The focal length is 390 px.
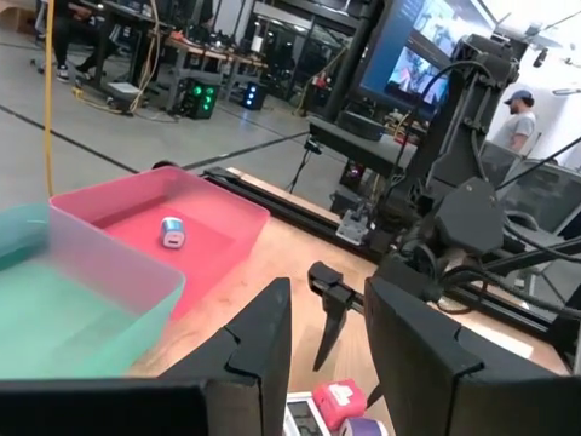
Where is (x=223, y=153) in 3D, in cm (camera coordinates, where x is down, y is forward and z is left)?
(-65.1, 395.7, 67.6)

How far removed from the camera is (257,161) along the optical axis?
13.205 feet

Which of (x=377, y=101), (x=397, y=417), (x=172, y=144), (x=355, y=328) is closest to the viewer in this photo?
(x=397, y=417)

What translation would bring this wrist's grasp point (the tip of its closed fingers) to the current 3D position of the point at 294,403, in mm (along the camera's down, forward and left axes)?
(150, 247, 6)

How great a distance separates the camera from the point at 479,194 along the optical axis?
0.379 meters

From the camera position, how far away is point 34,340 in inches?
13.15

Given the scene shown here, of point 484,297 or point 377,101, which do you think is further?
point 377,101

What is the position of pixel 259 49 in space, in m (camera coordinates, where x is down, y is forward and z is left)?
(-2.369, 5.513, 0.433)

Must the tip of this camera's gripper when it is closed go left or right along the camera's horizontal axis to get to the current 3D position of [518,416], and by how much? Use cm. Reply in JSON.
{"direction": "right", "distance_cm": 1.7}

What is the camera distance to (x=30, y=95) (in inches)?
138.00

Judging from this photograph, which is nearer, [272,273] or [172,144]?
[272,273]

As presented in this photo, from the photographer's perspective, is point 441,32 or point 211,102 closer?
point 441,32

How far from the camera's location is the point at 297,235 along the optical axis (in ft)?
2.405

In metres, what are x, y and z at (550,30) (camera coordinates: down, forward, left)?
(-2.220, 4.635, -3.082)

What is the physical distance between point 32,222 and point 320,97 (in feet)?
19.012

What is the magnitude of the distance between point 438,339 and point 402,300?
20mm

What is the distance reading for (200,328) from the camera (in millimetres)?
420

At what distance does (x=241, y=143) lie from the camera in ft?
14.715

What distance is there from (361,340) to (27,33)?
21.365 ft

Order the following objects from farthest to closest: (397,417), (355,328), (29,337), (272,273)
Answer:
(272,273), (355,328), (29,337), (397,417)

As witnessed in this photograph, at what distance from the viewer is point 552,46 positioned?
4.679 m

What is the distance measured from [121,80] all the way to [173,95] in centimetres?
56.7

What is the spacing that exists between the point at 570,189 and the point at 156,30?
3.769 m

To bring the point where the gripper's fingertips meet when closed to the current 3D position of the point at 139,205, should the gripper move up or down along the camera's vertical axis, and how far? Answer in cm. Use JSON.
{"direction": "up", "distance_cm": 3.9}

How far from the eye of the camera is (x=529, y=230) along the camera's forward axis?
1.197 meters

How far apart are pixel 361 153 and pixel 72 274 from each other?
878 millimetres

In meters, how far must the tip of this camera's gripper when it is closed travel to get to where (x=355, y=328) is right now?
0.440
